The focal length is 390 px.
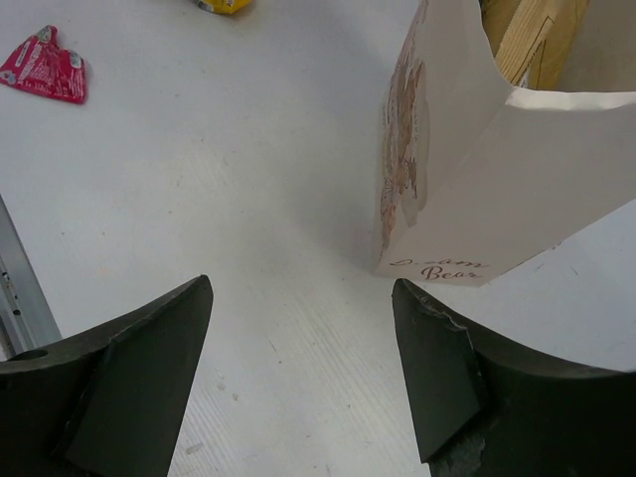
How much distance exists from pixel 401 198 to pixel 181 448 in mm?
272

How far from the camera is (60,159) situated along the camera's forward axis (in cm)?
40.2

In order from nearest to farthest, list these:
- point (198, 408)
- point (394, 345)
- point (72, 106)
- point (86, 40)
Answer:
1. point (198, 408)
2. point (394, 345)
3. point (72, 106)
4. point (86, 40)

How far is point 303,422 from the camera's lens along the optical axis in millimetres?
337

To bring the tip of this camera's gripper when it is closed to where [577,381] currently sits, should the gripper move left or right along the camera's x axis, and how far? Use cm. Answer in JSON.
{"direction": "right", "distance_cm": 3.8}

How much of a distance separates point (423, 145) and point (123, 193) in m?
0.31

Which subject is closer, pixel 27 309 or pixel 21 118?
pixel 27 309

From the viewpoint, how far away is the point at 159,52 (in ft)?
1.50

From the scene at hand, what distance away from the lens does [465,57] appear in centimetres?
16.6

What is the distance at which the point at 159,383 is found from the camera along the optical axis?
0.333ft

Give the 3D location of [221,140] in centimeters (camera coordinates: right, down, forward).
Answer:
(-10.6, -11.3, 42.5)

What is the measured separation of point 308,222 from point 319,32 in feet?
0.86

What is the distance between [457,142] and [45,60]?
18.44 inches

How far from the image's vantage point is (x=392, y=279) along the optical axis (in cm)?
38.7

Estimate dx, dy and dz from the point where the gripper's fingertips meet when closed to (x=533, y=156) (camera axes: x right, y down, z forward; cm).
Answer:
(10.4, -5.6, 2.5)

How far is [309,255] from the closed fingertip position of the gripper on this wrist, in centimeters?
24.0

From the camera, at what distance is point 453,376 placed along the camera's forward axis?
88mm

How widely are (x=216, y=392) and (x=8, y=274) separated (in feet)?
0.74

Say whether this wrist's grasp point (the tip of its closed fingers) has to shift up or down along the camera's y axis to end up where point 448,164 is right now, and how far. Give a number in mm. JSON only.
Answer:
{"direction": "up", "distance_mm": 56}

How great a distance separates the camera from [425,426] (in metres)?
0.11

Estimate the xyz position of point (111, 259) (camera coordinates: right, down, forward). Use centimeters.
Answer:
(-19.8, 1.5, 37.1)

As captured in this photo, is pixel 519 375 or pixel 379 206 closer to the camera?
pixel 519 375

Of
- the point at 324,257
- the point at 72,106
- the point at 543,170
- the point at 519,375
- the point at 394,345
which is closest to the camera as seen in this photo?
the point at 519,375

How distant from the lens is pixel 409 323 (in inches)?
5.05

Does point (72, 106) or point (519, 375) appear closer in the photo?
point (519, 375)

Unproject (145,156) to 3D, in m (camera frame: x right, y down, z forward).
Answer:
(-0.183, -0.093, 0.411)

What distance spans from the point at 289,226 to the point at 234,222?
56 millimetres
